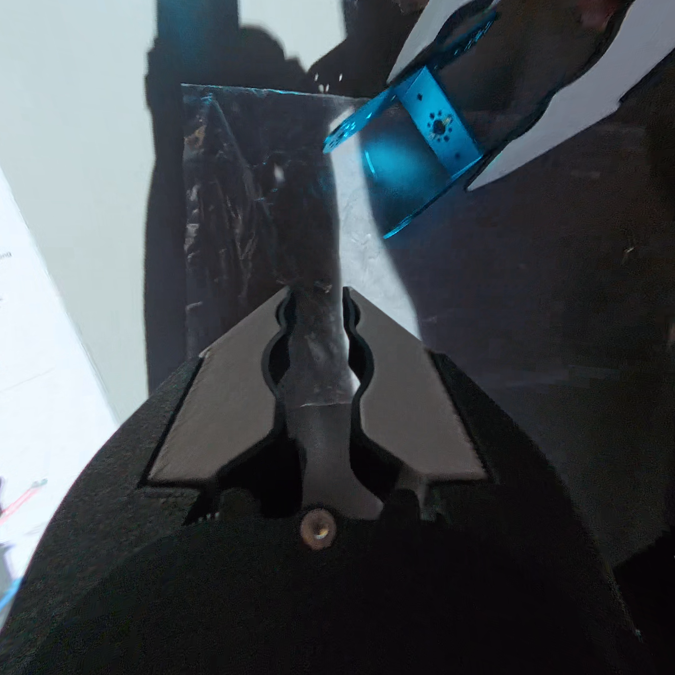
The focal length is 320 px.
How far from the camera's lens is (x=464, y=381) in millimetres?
88

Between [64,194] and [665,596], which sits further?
[665,596]

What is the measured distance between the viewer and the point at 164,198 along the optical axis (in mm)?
153

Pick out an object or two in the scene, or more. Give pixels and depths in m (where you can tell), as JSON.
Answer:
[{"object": "black mat", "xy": [562, 311], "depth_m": 0.198}, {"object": "clear plastic bag", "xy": [239, 186]}, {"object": "printed instruction sheet", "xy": [2, 311], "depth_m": 0.129}, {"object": "tiny screw", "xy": [322, 287], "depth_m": 0.165}, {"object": "bracket", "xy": [437, 128], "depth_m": 0.171}]

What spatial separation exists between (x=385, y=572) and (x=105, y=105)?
0.223 m

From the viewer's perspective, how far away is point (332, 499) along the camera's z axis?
5.96 inches

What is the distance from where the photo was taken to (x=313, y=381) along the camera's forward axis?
0.157 metres

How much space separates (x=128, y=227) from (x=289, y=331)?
3.83 inches

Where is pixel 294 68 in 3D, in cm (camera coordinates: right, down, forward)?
(-2.6, -16.0, 18.0)

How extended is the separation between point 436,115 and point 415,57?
1.11 inches

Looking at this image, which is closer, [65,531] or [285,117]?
[65,531]

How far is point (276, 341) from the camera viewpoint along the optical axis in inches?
3.89

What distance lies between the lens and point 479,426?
0.250 ft

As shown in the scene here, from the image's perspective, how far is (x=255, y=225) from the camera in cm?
16.1

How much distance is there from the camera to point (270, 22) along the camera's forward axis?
181 millimetres

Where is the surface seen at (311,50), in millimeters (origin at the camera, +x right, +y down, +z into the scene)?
(-16, -175, 185)

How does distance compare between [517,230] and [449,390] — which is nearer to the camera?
[449,390]

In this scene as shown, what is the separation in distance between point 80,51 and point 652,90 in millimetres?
389
